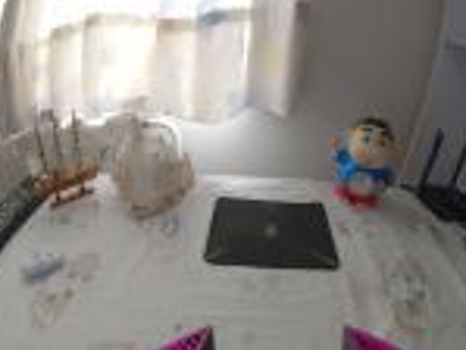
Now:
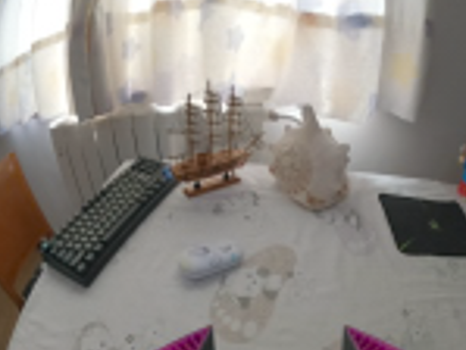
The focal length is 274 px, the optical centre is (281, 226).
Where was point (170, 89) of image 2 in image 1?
[60, 107]
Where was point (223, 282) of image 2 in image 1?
[44, 281]
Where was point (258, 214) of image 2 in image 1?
[90, 222]
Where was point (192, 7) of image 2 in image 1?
[80, 30]
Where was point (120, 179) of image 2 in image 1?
[10, 195]
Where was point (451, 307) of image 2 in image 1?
[245, 329]
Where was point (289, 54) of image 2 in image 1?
[153, 63]
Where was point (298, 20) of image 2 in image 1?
[158, 28]
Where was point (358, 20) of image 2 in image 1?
[211, 17]
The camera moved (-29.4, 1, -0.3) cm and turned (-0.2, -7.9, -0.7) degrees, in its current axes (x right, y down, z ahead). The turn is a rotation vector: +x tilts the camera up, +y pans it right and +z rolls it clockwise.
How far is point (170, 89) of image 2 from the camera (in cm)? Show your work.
In image 1: (60, 107)
Lens distortion: too large to triangulate
Depth by eye: about 69.5 cm
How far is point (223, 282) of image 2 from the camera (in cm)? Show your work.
In image 1: (44, 281)
Lens distortion: too large to triangulate
Depth by eye: about 40.0 cm
